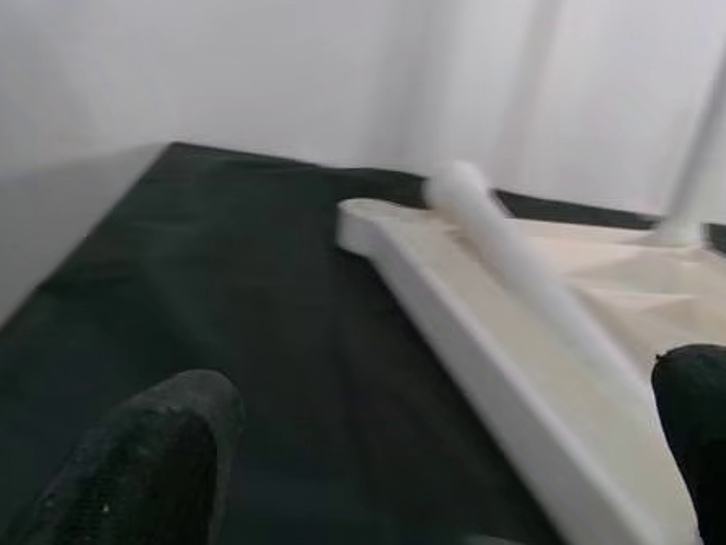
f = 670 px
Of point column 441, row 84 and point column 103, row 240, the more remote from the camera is point column 441, row 84.
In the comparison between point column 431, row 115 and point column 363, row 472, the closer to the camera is point column 363, row 472.
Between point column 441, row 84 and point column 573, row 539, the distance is 0.62 m.
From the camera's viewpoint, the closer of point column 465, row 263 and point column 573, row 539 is point column 573, row 539.
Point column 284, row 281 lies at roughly 0.46 m from the camera.
